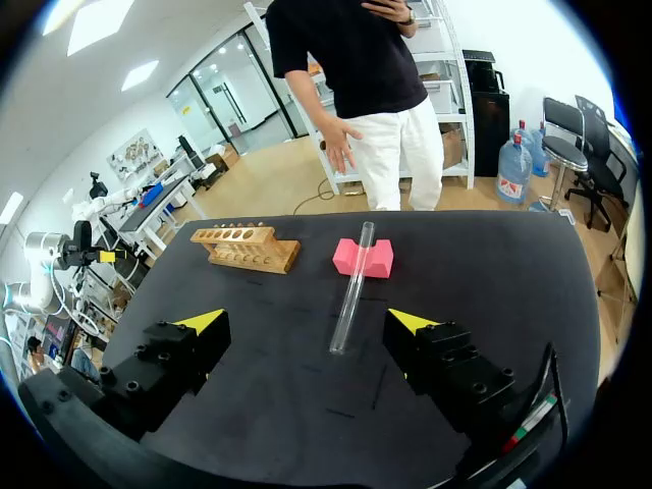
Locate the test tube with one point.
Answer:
(351, 288)

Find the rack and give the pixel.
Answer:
(246, 248)

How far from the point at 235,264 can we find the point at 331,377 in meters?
0.305

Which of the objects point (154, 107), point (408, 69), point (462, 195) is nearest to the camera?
point (408, 69)

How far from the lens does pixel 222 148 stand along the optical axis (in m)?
3.737

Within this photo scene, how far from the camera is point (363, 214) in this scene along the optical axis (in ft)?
1.357

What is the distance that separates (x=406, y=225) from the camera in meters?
0.351

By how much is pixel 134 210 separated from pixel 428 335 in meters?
2.881

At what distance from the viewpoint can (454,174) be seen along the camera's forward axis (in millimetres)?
1285

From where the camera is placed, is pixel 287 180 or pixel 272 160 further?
pixel 272 160

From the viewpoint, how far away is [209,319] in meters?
0.089

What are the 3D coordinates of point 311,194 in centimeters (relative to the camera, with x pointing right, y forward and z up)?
(-1.9, 203.5, 41.6)

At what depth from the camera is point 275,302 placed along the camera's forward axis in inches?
13.52

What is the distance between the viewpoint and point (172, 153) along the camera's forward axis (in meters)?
3.742

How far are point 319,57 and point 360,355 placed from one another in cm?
79.4

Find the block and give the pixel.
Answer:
[382,262]

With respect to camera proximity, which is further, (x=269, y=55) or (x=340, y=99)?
(x=269, y=55)

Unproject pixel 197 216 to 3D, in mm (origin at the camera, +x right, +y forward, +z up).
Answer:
(-1737, 2892, 316)

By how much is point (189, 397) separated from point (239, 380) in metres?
0.124

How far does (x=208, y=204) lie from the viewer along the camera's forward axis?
9.707ft
